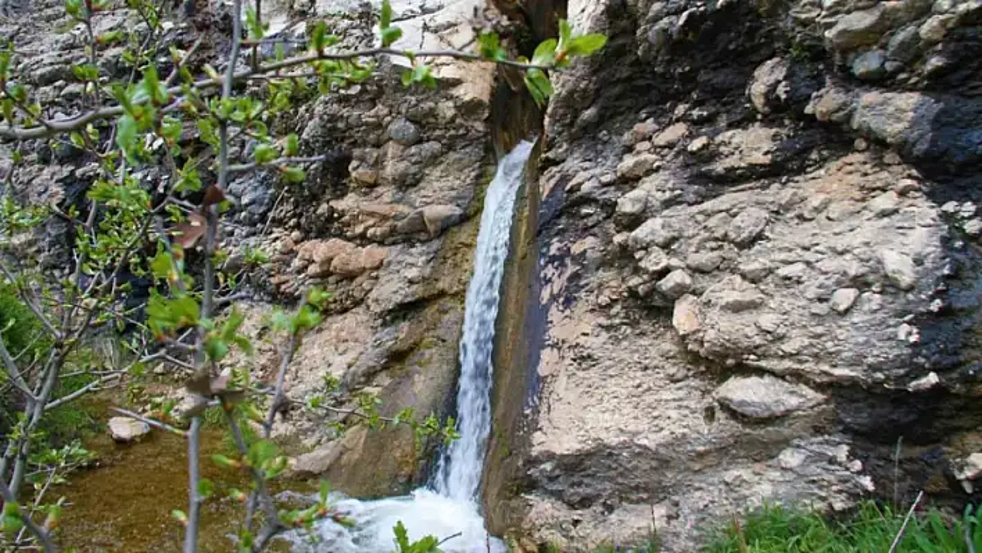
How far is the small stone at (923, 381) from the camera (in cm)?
249.6
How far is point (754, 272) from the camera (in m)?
3.092
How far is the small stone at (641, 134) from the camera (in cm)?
415.6
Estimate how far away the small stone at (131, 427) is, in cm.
571.9
